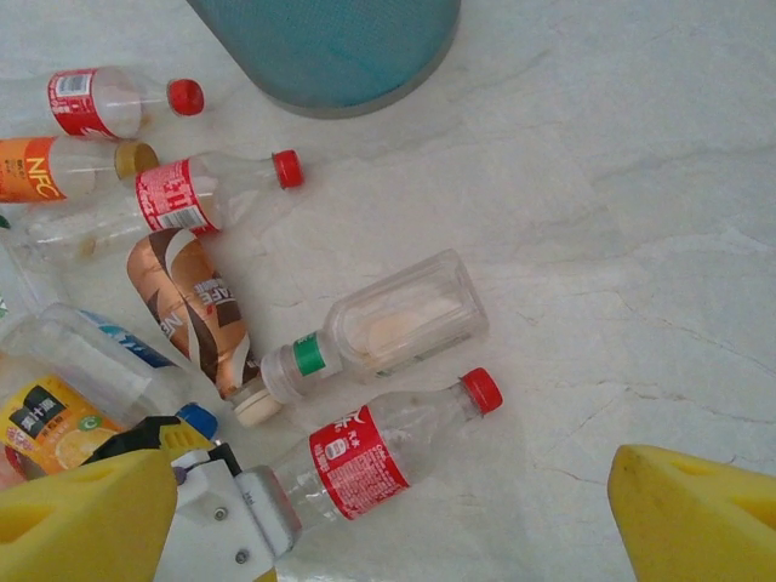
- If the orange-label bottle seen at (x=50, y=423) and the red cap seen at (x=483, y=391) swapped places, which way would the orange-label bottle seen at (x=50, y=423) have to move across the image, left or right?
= right
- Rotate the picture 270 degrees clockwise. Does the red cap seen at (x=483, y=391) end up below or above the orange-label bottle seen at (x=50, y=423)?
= above
